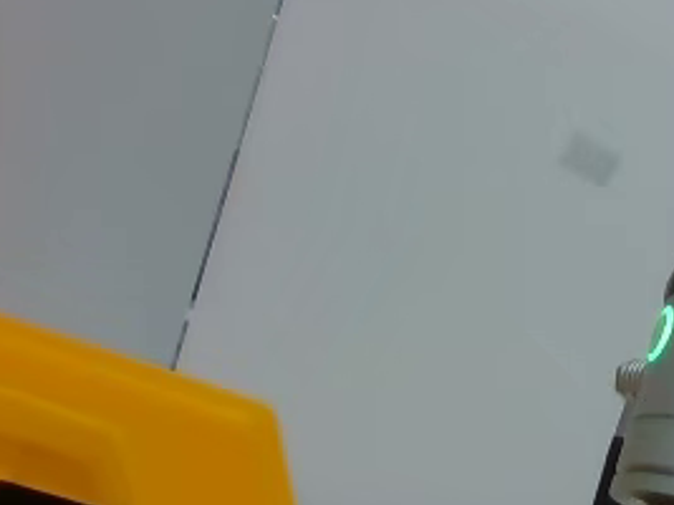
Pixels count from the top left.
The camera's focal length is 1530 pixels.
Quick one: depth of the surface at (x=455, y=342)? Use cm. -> 87.2 cm
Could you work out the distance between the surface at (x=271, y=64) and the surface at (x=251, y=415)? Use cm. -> 41.4 cm
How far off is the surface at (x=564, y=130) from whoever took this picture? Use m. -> 0.863 m
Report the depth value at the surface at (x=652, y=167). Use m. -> 0.849 m
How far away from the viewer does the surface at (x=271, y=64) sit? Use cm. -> 90.6 cm
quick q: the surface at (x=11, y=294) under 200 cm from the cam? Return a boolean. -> true
